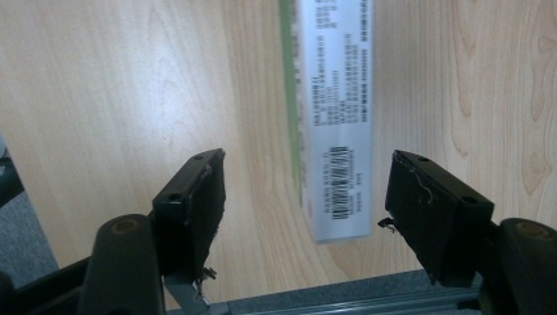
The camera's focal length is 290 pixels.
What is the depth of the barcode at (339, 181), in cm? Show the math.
Physical size ≈ 3.4 cm
Endpoints: (339, 147), (340, 218)
Size in pixels = √((340 − 339)² + (218 − 147)²) = 71 px
Distance from the camera = focal length × physical size / size in pixels = 290 × 3.4 / 71 = 13.9 cm
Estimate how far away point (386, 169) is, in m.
0.24
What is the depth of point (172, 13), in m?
0.19
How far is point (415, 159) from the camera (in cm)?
9.0
